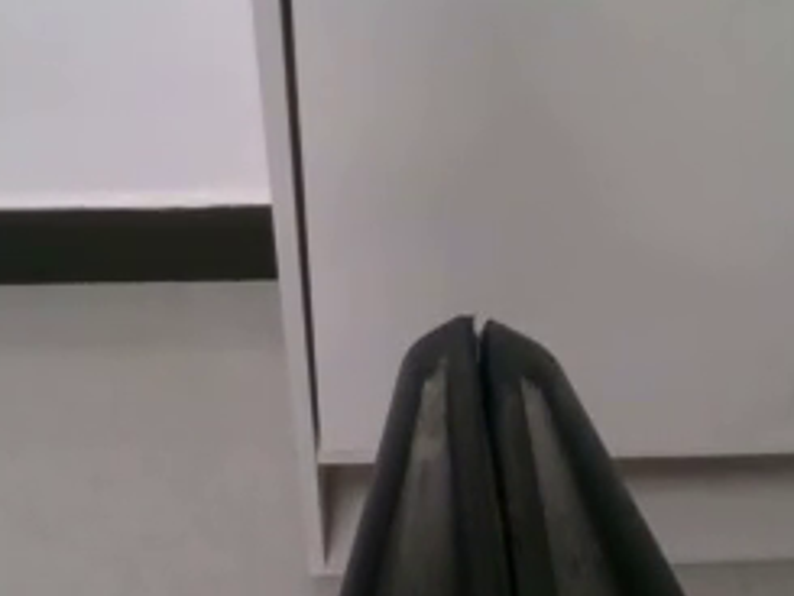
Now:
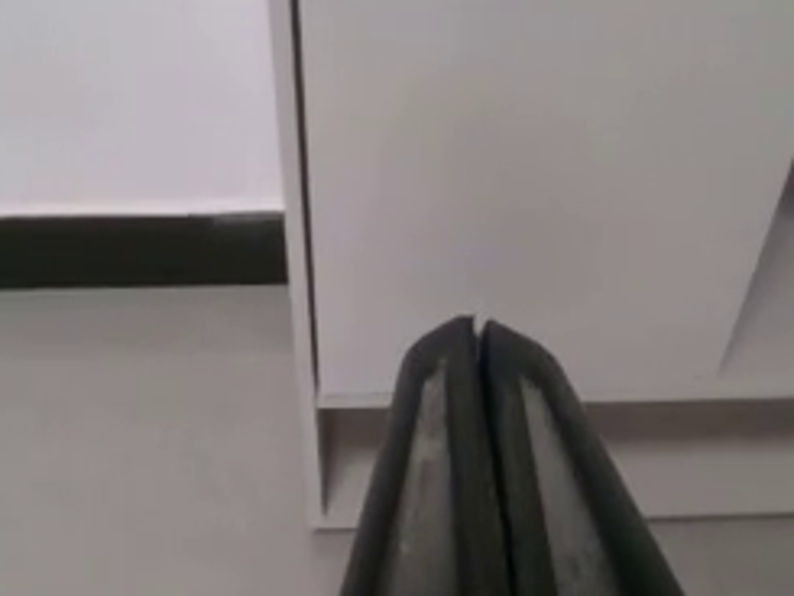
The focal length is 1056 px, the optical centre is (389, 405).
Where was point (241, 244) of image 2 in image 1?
[230, 235]
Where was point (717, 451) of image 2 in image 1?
[760, 487]
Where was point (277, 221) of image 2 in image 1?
[267, 217]
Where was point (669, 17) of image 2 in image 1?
[746, 45]
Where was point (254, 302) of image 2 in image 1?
[245, 301]
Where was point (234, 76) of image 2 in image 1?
[222, 55]
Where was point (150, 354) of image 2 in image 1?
[132, 364]
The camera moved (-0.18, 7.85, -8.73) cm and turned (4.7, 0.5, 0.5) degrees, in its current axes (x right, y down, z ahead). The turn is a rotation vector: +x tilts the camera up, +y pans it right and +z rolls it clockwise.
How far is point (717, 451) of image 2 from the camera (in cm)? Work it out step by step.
Match in image 1: (760, 487)
Lens distortion: small
Without the rotation = (760, 487) rotated by (-4.7, -0.5, -0.5) degrees = (754, 571)
Parallax in y = 571 - 451 = 120 px
Pixels from centre = 571 - 405 = 166 px
Depth = (focal length × move down - pixels from centre × move ahead) / parallax = (1056 × 7.85 - 166 × (-8.73)) / 120 = (8289.6 - (-1449.18)) / 120 = 9738.78 / 120 = 81.2 cm
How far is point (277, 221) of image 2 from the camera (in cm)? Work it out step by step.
Match in image 1: (267, 217)
Lens distortion: small
Without the rotation = (267, 217) rotated by (-4.7, -0.5, -0.5) degrees = (258, 306)
Parallax in y = 306 - 221 = 85 px
Pixels from centre = 306 - 405 = -99 px
Depth = (focal length × move down - pixels from centre × move ahead) / parallax = (1056 × 7.85 - (-99) × (-8.73)) / 85 = (8289.6 - 864.27) / 85 = 7425.33 / 85 = 87.4 cm
